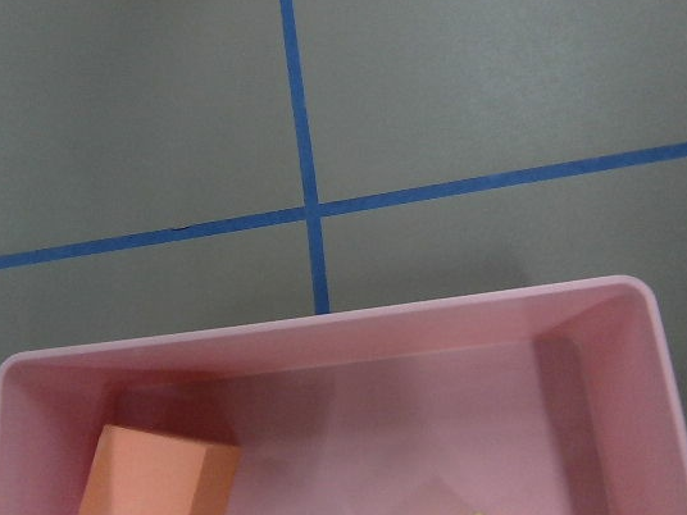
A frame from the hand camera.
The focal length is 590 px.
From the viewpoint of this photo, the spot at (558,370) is 36.0 centimetres away.
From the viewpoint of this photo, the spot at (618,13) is 43.0 centimetres away.
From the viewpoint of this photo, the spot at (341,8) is 46.1 centimetres away.
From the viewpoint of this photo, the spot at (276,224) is 41.8 centimetres away.
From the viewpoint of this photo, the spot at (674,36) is 41.9 centimetres away.
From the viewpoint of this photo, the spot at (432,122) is 42.5 centimetres away.
